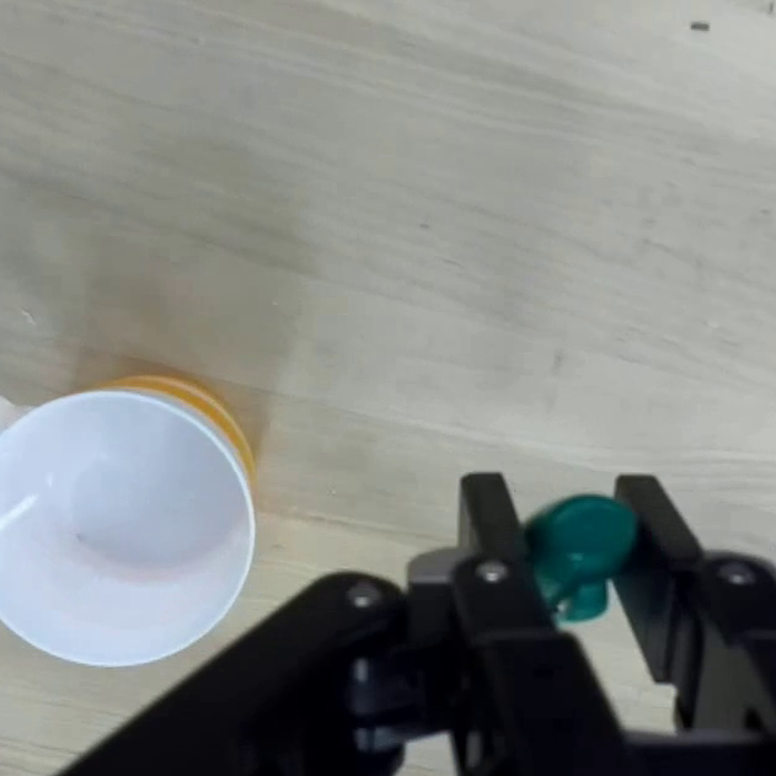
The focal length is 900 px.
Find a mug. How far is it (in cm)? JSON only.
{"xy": [108, 496], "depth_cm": 29.5}
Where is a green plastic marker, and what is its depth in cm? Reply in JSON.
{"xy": [584, 526], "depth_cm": 14.9}
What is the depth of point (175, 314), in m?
0.304
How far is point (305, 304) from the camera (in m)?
0.309
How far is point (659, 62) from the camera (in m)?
0.309
